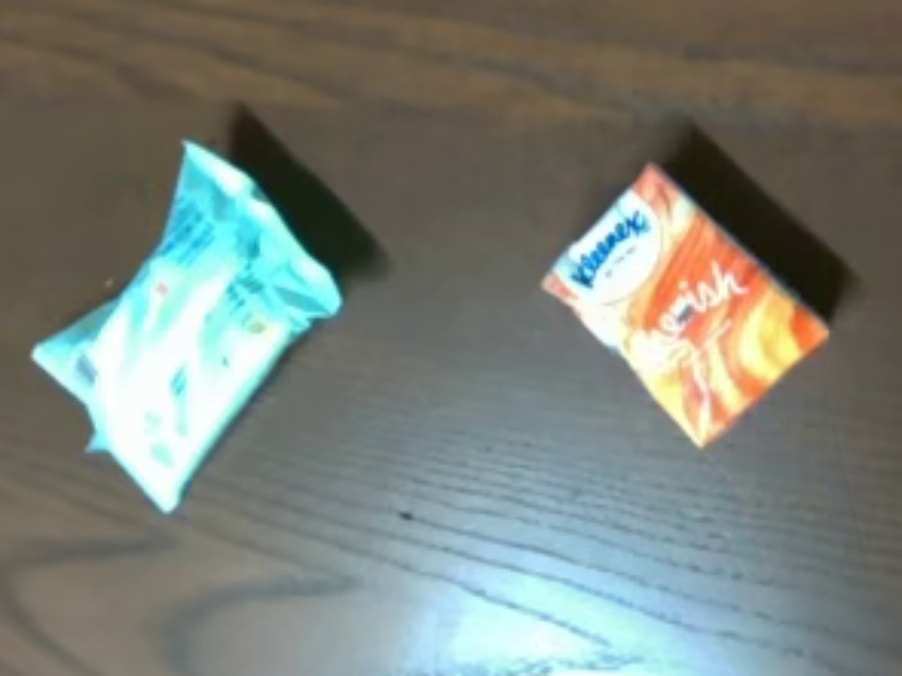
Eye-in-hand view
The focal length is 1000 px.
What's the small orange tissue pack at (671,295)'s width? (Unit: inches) 2 in
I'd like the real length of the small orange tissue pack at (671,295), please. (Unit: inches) 3 in
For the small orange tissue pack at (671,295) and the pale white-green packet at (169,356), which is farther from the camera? The pale white-green packet
